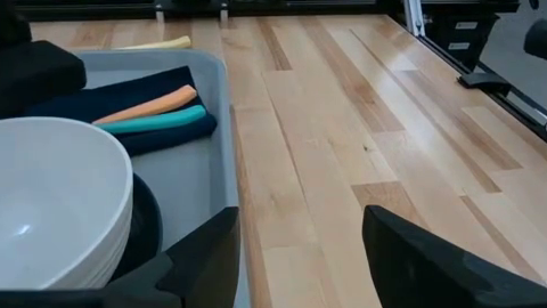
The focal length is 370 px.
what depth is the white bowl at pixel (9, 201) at 240 millimetres
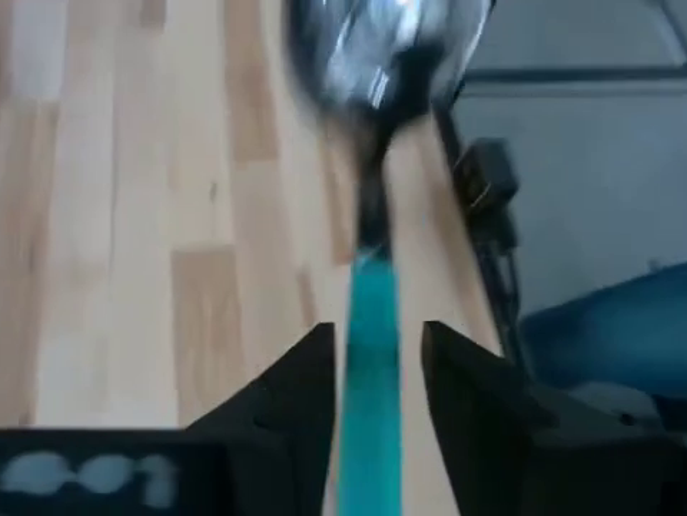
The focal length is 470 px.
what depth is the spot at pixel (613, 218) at 1541 millimetres
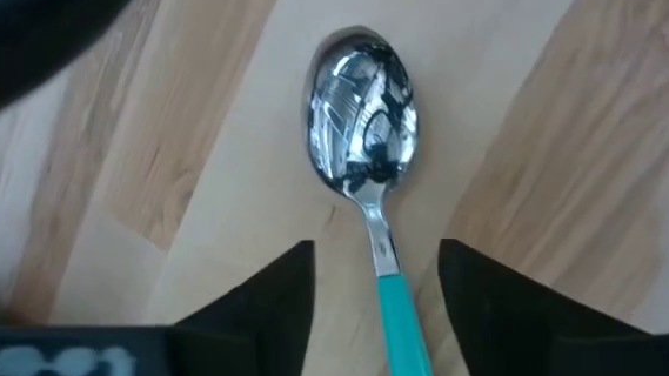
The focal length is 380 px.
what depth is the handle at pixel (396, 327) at 117 millimetres
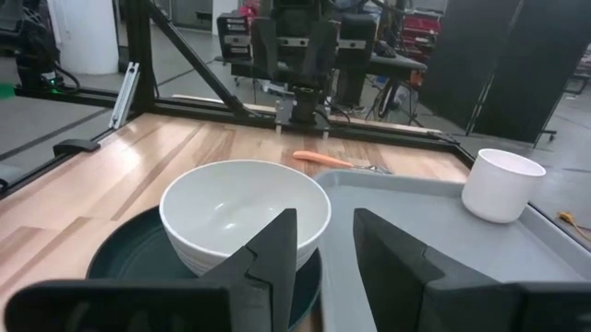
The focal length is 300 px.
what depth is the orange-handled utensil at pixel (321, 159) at 554 millimetres
